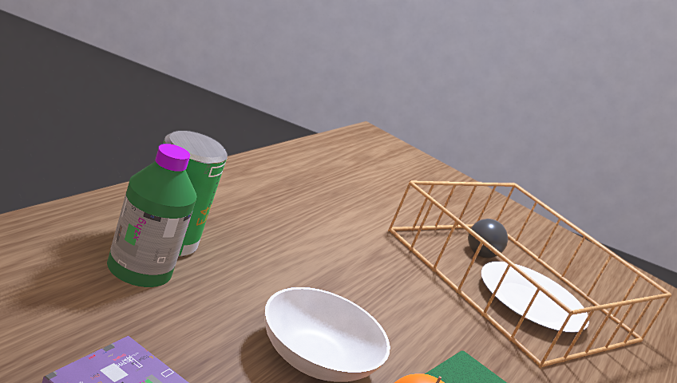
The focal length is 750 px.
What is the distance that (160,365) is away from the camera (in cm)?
60.1

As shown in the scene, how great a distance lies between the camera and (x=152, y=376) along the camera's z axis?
0.587 meters

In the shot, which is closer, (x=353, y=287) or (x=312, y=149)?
(x=353, y=287)

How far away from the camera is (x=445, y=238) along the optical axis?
1104 millimetres

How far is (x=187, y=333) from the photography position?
2.281ft

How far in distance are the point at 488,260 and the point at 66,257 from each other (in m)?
0.600

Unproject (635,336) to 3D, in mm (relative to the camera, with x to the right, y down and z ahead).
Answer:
(406, 198, 1027)

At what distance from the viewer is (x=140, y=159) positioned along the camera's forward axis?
2.795 m

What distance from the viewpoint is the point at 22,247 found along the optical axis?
72.1 centimetres

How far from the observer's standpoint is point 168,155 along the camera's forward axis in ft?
2.287

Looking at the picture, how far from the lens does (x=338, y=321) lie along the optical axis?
0.774m

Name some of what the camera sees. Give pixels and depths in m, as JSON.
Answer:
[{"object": "bottle", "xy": [153, 220], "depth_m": 0.703}, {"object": "plate", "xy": [523, 292], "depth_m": 1.023}, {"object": "bowl", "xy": [325, 334], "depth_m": 0.765}, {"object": "ball", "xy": [490, 234], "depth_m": 1.055}]

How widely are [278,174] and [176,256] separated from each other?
368 mm

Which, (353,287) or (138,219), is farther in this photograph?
(353,287)

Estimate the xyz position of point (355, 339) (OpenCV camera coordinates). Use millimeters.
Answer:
(17, 150, 761)

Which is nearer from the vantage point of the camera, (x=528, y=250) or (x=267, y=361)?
(x=267, y=361)

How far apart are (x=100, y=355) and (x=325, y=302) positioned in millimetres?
256

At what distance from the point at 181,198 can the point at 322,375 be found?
8.27 inches
